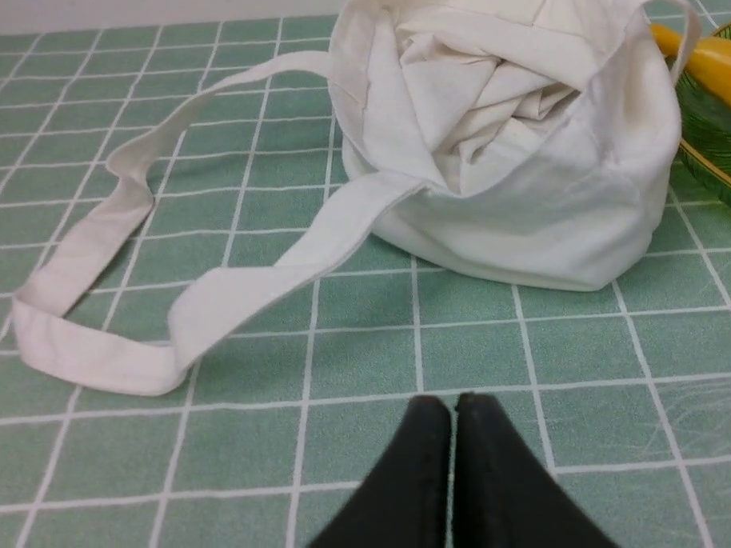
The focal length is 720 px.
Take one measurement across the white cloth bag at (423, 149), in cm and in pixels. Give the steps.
Actual size ≈ 30.7 cm
Edge pixels: (68, 235), (674, 89)
Size in pixels = √((674 - 68)² + (235 - 89)²) = 623 px
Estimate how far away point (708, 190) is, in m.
0.40
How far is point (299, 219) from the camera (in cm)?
38.8
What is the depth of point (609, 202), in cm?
28.9
